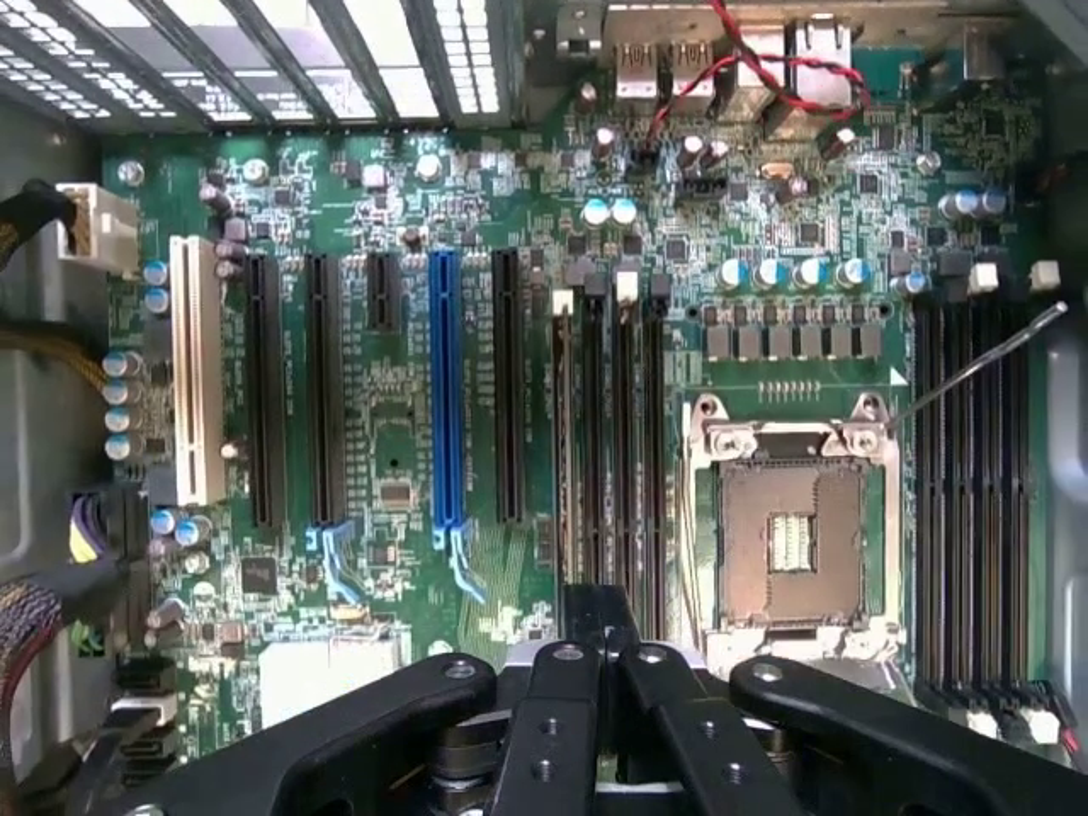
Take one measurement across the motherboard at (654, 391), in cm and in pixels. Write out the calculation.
Actual size ~ 30.9 cm
Edges: (111, 435), (1026, 361)
Size in pixels = sqrt((1026 - 111)**2 + (435 - 361)**2) = 918 px
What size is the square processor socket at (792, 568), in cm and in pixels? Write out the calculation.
Actual size ~ 5.5 cm
Edges: (792, 466), (792, 626)
Size in pixels = 626 - 466 = 160 px
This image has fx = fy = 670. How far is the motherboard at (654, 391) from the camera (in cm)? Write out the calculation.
Depth = focal length * actual size / size in pixels = 670 * 30.9 / 918 = 22.6 cm
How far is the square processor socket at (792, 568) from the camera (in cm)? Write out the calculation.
Depth = focal length * actual size / size in pixels = 670 * 5.5 / 160 = 23.0 cm
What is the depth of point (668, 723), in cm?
8.8
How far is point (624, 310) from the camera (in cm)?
21.3
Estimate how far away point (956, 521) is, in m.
0.226
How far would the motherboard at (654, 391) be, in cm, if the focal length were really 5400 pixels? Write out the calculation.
Depth = focal length * actual size / size in pixels = 5400 * 30.9 / 918 = 181.8 cm
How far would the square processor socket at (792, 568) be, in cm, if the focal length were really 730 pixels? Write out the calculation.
Depth = focal length * actual size / size in pixels = 730 * 5.5 / 160 = 25.1 cm
